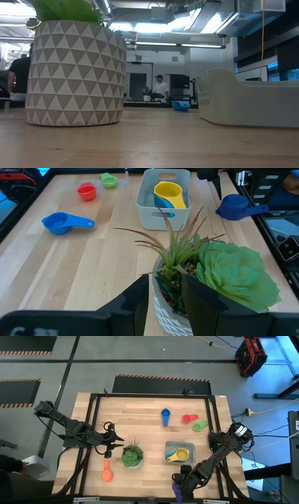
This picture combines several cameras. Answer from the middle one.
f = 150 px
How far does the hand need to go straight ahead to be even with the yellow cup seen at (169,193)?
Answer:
384 millimetres.
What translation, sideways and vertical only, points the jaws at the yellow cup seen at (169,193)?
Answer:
The move is 43 millimetres to the right and 69 millimetres up.
